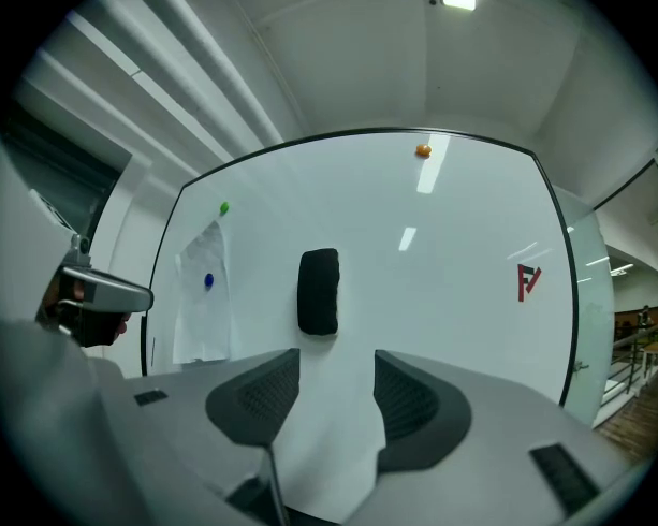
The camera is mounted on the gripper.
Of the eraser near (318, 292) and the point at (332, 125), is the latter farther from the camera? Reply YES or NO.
YES.
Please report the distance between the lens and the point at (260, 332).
Close to 0.252 m.
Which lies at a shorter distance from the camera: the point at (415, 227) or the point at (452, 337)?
Should be the point at (452, 337).
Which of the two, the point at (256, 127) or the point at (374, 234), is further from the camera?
I'd go with the point at (256, 127).
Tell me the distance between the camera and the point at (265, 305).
Looks like 0.262 m.
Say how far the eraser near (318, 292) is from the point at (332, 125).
roughly 2.246 m
